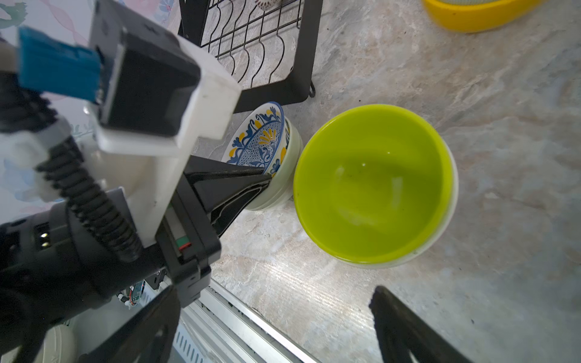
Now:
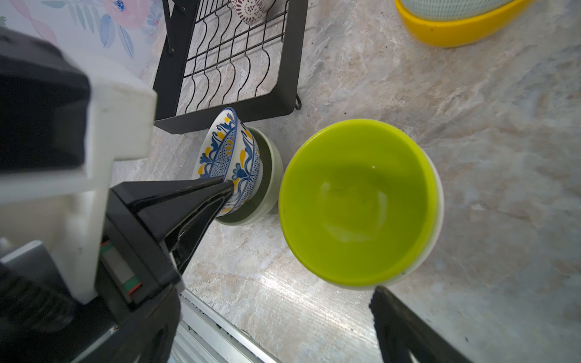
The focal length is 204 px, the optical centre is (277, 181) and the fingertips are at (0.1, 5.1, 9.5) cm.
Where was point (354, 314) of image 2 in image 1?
[362, 296]
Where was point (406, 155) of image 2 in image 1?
[424, 141]
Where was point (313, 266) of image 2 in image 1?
[326, 246]
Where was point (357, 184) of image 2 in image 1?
[371, 170]
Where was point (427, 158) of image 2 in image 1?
[445, 145]
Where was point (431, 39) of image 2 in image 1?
[453, 24]
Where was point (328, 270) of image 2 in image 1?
[340, 250]
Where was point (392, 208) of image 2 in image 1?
[405, 194]
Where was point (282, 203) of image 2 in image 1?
[296, 186]
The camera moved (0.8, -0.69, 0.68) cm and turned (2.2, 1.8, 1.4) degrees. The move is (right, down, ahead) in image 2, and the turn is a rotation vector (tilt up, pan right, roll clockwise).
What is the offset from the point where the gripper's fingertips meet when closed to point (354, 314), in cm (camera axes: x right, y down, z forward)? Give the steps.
Same point in image 1: (362, 296)
Lens distortion: small
With the camera's turn undone = (362, 296) rotated by (-2.2, -1.8, -1.4) degrees = (359, 303)
Shift in y = 303 − 314 = -11 px
Pixels from centre = 303 − 181 = 122 px
Depth = (focal length × move down − pixels from centre × move ahead) / shift = (204 × (-0.69) − 122 × 0.68) / (-11) = (-140.76 − 82.96) / (-11) = -223.72 / (-11) = 20.3 cm
Right of the camera ≈ 7.7 cm
Down from the camera ≈ 12.4 cm
From the fingertips = (right, down, depth) − fingertips = (7.7, 12.4, 20.3) − (0.1, 5.1, 9.5) = (7.6, 7.3, 10.8) cm
Between the fingers? no
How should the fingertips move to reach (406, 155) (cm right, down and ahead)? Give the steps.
Same point in image 1: (424, 141)
Lens distortion: small
With the camera's turn undone = (424, 141) rotated by (-2.2, -1.8, -1.4) degrees = (413, 146)
Shift in y = 146 − 155 = -9 px, too small to triangulate
Depth ≈ 14.3 cm
Right of the camera = (x − centre x) × depth / focal length = (406 − 277) × 14.3 / 204 = 9.0 cm
Down from the camera = (y − centre y) × depth / focal length = (155 − 181) × 14.3 / 204 = -1.8 cm
From the fingertips = (right, down, depth) − fingertips = (9.0, -1.8, 14.3) − (0.1, 5.1, 9.5) = (8.9, -6.9, 4.8) cm
Between the fingers? no
